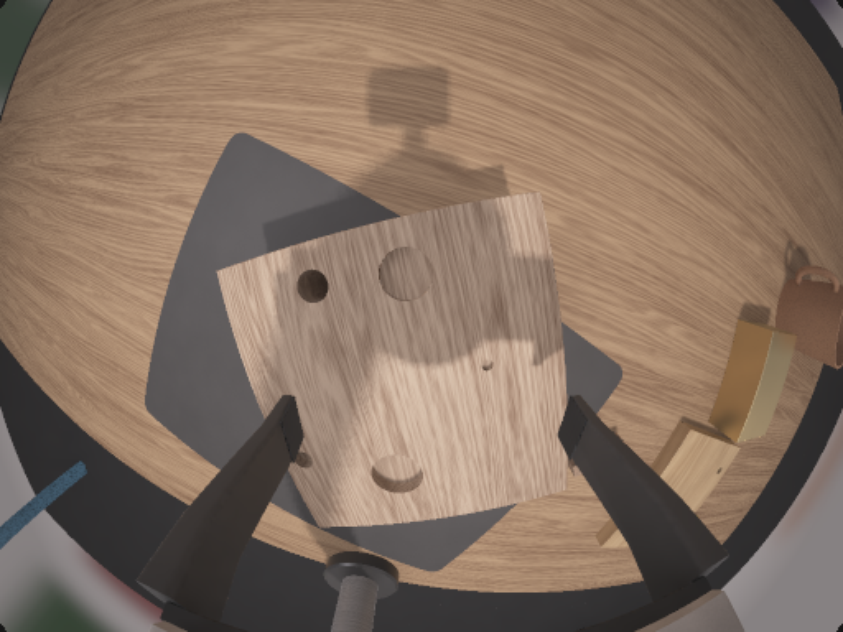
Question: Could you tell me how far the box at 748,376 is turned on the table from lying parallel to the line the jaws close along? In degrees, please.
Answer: 87

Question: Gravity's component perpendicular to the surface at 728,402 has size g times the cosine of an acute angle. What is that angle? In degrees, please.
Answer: 90

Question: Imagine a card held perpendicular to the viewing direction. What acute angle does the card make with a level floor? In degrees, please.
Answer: 12

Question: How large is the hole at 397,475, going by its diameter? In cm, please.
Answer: 3.2

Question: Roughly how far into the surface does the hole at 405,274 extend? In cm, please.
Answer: 0.5

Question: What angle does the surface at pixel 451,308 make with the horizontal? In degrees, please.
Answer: 0

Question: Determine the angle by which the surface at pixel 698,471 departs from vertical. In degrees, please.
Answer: 90

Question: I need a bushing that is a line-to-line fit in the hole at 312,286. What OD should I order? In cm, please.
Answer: 1.7

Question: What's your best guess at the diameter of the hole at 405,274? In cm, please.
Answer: 2.6

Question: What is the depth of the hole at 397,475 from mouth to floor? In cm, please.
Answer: 1.0

